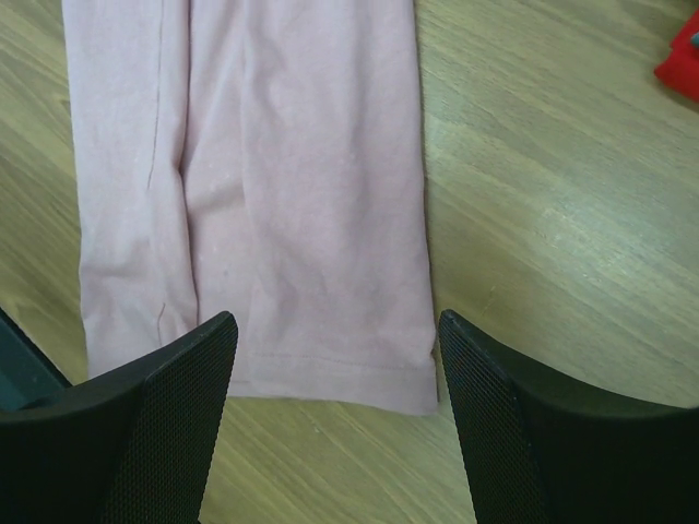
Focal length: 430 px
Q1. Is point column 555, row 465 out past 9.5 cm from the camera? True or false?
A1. false

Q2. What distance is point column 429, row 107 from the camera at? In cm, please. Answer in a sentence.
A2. The camera is 22 cm from point column 429, row 107.

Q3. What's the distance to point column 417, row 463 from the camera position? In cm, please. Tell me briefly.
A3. Maybe 24 cm.

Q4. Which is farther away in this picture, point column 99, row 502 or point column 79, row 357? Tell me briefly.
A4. Point column 79, row 357.

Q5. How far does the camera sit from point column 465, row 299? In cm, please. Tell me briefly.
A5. 23 cm from the camera.

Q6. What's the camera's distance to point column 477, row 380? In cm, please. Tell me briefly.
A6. Close to 11 cm.

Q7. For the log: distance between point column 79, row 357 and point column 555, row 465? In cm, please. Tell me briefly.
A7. Around 37 cm, point to point.

